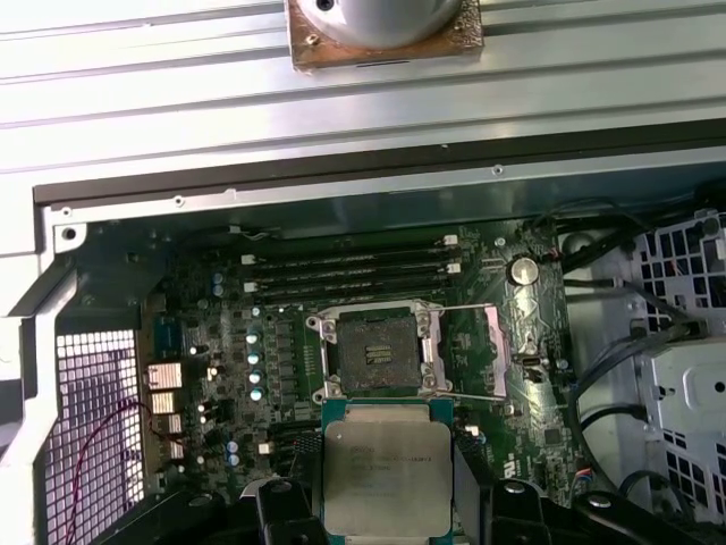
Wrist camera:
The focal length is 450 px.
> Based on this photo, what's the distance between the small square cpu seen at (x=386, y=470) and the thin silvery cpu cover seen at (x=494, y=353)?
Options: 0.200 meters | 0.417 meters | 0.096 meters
0.200 meters
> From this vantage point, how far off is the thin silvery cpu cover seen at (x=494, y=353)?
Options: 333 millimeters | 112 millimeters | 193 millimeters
333 millimeters
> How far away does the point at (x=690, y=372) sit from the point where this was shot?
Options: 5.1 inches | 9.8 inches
9.8 inches
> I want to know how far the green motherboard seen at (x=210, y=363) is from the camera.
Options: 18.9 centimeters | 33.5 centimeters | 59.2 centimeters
33.5 centimeters
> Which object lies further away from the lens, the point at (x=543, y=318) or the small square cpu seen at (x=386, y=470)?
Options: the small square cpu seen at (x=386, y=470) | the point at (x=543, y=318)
the point at (x=543, y=318)
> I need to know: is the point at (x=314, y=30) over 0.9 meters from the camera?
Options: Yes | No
No
